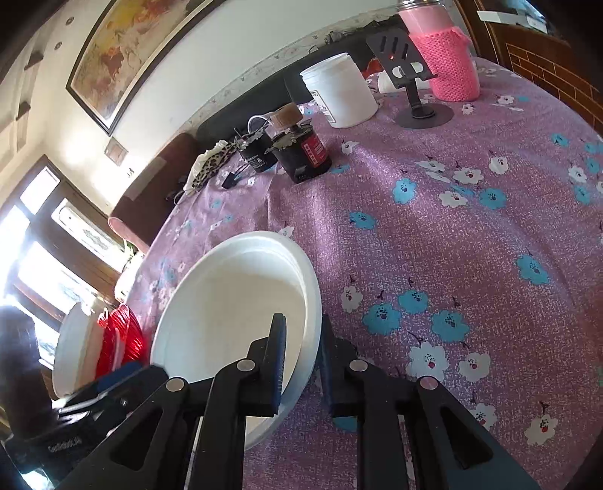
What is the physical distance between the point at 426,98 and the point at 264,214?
303 mm

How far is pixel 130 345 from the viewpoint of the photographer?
23.3 centimetres

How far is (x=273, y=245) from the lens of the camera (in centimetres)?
15.2

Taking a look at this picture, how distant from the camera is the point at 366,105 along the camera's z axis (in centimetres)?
27.5

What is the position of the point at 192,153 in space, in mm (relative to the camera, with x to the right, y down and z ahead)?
(-861, -872, 1609)

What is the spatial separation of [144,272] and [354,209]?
0.467m

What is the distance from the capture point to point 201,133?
144.7 cm

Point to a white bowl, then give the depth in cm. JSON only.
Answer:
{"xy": [233, 302], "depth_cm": 18.3}

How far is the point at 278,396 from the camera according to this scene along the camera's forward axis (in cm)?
7.0

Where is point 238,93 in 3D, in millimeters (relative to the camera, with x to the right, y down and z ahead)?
(-439, -1235, 1345)

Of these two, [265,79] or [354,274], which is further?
[265,79]

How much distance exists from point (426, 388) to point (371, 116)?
13.76 inches

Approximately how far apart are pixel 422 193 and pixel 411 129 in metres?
0.127

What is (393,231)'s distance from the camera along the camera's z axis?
0.533ft

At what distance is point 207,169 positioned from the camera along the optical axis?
0.554 metres

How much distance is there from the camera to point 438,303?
11.7 cm

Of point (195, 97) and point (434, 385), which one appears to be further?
point (195, 97)

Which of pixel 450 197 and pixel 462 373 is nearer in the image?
pixel 462 373
